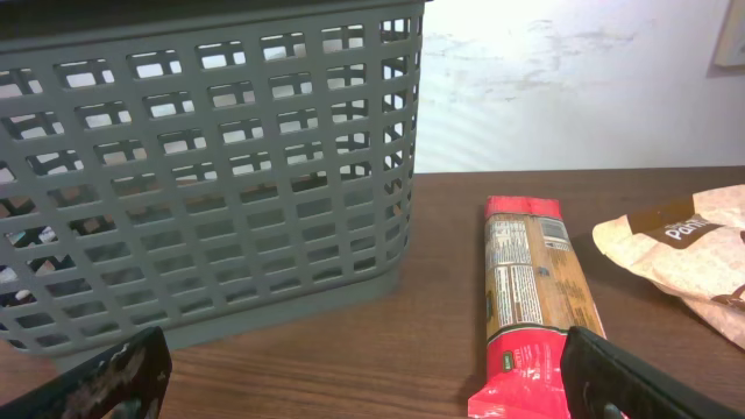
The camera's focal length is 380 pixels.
Prompt: How far is the tan snack bag at 676,242 displaced sideways from the gripper fingers (mm)?
Response: Estimate: 261 millimetres to the right.

Prompt: what's the forward distance to the tan snack bag at 676,242 from the fingertips along the approach axis
I need it in mm.
Response: 208 millimetres along the approach axis.

